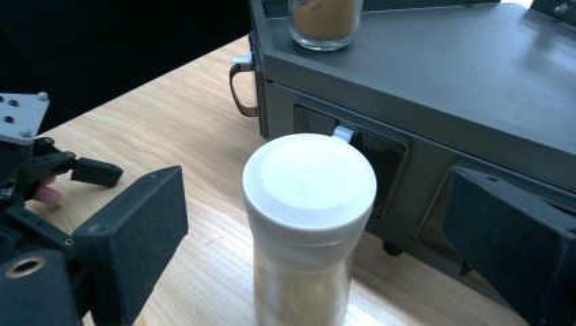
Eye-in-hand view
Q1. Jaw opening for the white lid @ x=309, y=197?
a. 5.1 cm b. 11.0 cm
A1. a.

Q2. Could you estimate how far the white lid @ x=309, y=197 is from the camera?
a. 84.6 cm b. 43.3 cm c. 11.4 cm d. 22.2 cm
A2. c.

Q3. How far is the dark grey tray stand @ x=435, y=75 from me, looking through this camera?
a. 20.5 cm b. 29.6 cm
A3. a.

